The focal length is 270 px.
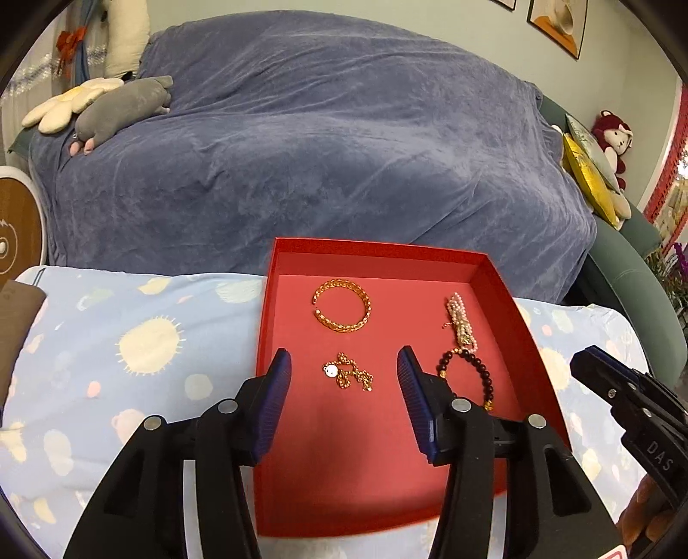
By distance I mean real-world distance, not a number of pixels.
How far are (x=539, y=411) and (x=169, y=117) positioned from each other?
119.1 cm

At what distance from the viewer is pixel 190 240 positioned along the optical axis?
64.7 cm

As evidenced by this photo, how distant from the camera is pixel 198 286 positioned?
243 millimetres

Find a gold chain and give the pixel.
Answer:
[349,377]

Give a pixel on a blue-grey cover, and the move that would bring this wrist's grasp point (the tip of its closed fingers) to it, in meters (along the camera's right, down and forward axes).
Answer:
(344, 151), offset (-0.002, -0.371, 0.459)

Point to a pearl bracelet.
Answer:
(460, 318)

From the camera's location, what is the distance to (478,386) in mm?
222

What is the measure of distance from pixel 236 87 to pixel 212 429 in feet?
3.607

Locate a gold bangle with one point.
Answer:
(343, 305)

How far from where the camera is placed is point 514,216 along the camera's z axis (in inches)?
26.74

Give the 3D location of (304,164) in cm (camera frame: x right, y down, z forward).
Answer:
(-9.7, -29.5, 57.5)

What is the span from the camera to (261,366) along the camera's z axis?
172 mm

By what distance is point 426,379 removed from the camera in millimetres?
91

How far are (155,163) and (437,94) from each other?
3.344 feet

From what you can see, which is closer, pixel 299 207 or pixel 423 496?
pixel 423 496

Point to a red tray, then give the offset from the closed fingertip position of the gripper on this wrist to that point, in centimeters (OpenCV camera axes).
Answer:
(529, 346), offset (17.7, 2.0, 7.6)

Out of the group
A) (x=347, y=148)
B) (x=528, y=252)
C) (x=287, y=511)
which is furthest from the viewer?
(x=528, y=252)

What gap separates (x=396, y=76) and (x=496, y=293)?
94.9cm

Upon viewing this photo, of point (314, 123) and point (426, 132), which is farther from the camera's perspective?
point (426, 132)

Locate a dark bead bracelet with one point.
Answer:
[473,374]

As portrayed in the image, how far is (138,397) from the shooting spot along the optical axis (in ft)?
0.516

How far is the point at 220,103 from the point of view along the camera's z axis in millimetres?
724

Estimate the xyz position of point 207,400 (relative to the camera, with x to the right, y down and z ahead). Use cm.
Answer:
(-10.8, 8.7, 17.5)
